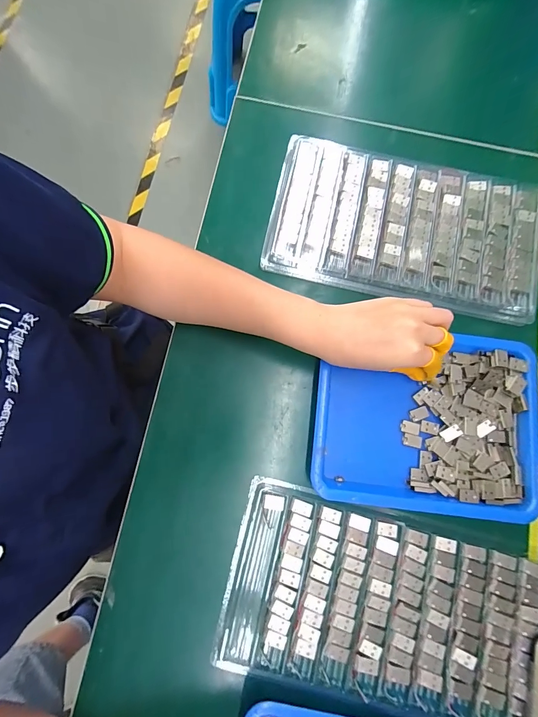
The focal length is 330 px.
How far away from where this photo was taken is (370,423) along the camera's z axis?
0.341 metres

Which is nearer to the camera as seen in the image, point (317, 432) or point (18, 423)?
point (18, 423)

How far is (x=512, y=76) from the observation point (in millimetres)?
455

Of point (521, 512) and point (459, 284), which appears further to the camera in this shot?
point (459, 284)

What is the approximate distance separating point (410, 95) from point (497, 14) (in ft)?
0.439

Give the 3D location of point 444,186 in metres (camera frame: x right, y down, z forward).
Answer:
(0.197, -0.194, 0.384)

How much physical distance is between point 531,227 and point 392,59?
341 millimetres

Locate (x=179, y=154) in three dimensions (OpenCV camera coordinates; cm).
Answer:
(-35.8, -80.8, 131.2)

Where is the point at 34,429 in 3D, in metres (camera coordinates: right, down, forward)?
(-0.144, 0.043, 0.196)

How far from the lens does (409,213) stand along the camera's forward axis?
37.7 cm

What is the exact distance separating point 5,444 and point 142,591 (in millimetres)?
224

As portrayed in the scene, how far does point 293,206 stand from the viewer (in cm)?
36.9

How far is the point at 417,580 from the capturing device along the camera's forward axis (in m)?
0.309

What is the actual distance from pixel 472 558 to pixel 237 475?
0.776 ft

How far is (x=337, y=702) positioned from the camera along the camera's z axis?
0.921 feet

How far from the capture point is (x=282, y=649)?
28.9cm

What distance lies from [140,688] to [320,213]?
0.503 m

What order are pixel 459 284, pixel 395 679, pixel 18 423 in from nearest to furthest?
pixel 18 423
pixel 395 679
pixel 459 284

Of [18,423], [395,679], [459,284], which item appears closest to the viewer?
[18,423]

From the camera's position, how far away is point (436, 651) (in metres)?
0.298

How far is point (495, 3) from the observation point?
465 millimetres

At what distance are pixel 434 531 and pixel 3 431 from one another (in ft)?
1.179

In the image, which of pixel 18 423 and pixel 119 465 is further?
pixel 119 465
